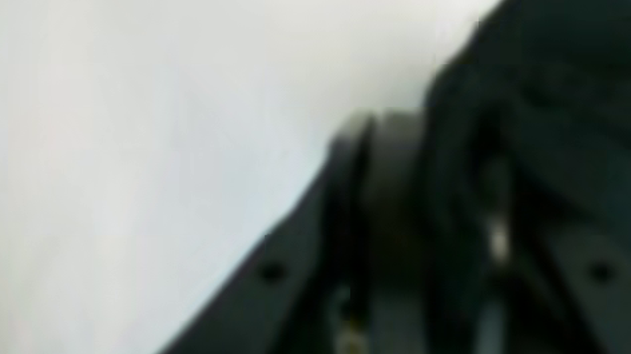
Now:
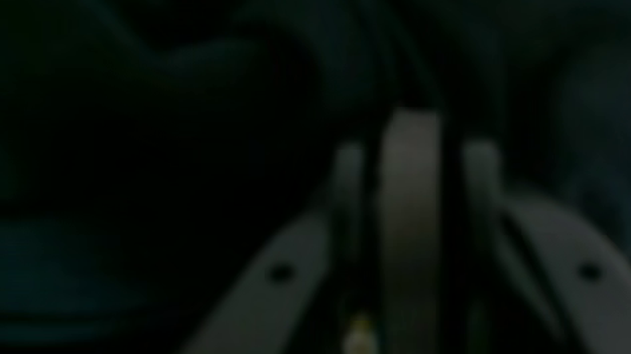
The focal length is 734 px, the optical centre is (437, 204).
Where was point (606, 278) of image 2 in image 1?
on the gripper
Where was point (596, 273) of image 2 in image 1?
on the gripper
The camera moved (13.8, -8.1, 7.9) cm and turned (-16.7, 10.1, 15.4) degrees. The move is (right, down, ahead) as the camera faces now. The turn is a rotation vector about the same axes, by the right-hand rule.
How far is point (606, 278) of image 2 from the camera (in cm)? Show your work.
Same point in image 1: it moves with the camera, so can't triangulate
Depth by eye: about 8.3 cm
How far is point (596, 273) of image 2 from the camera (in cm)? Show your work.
Same point in image 1: it moves with the camera, so can't triangulate
Depth by eye: about 8.4 cm
